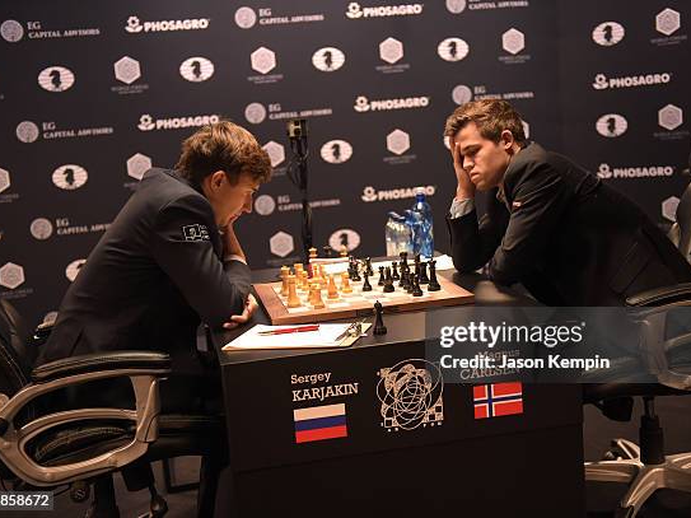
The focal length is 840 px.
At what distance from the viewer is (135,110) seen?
503cm

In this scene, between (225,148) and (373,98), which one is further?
(373,98)

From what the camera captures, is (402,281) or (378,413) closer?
(378,413)

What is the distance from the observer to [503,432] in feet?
7.02

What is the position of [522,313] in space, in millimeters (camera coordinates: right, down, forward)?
(480, 148, 2260)

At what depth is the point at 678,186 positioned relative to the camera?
5.24m

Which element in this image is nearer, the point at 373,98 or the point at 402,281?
the point at 402,281

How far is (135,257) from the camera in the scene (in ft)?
7.41

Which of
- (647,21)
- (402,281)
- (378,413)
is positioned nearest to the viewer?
(378,413)

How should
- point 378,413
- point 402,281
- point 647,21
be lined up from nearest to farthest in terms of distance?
point 378,413 < point 402,281 < point 647,21

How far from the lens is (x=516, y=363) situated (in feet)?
7.08

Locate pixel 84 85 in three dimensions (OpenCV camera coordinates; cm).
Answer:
(-155, -103, 498)

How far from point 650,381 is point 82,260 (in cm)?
372

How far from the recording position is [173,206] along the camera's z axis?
7.27ft

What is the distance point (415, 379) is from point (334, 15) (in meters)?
3.54

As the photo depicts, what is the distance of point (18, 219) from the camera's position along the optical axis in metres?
5.01

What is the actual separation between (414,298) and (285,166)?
2.97 m

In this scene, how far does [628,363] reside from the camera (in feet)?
7.82

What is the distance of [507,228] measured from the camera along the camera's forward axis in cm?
277

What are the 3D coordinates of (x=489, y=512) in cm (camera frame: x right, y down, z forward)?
(38, 66, 217)

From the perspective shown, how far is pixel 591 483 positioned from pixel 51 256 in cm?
351

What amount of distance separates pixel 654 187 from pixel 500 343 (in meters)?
3.53

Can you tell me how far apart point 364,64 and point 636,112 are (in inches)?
68.4
